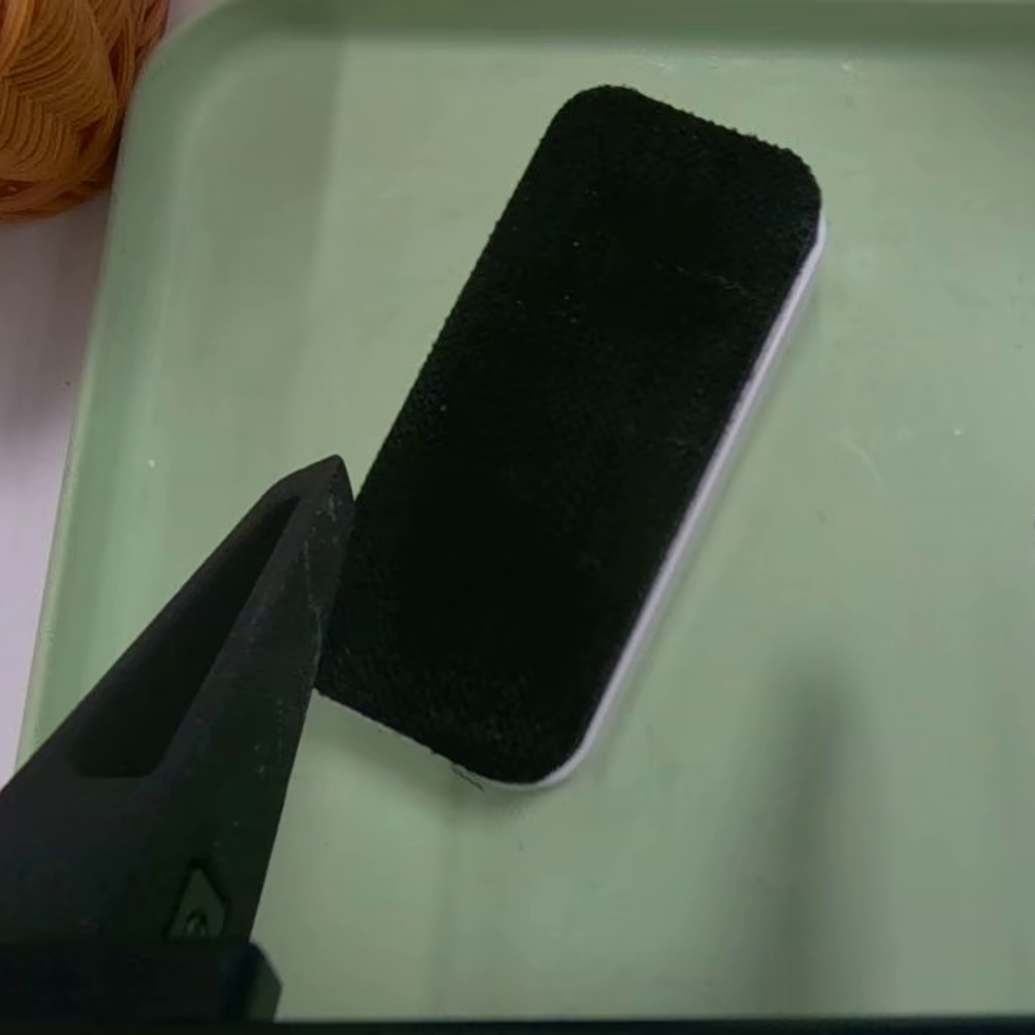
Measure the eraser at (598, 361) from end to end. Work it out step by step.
Real span ≈ 12.7 cm
Edge pixels: (416, 743), (713, 122)
Span in the image = √((713 - 416)² + (743 - 122)²) = 688 px
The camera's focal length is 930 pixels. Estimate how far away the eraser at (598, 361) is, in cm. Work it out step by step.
Distance = focal length × real span / span in the image = 930 × 12.7 / 688 = 17.2 cm
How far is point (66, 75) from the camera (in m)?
0.174
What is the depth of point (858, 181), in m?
0.203
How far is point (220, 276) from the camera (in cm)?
20.9
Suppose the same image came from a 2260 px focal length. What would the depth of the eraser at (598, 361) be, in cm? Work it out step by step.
Distance = focal length × real span / span in the image = 2260 × 12.7 / 688 = 41.7 cm
